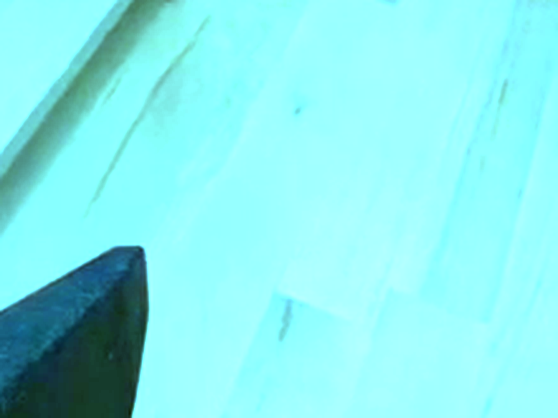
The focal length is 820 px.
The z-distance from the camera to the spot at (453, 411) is 32.2 cm.
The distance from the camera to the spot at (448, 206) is 37.0 cm.
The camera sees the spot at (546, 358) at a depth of 33.5 cm.
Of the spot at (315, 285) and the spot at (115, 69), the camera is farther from the spot at (115, 69).
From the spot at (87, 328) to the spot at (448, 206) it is 30.2 cm.
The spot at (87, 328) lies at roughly 8.3 cm from the camera.
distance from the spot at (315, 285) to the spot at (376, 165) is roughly 6.7 cm
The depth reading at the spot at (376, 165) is 37.9 cm.
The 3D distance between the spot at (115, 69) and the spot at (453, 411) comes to 22.2 cm.
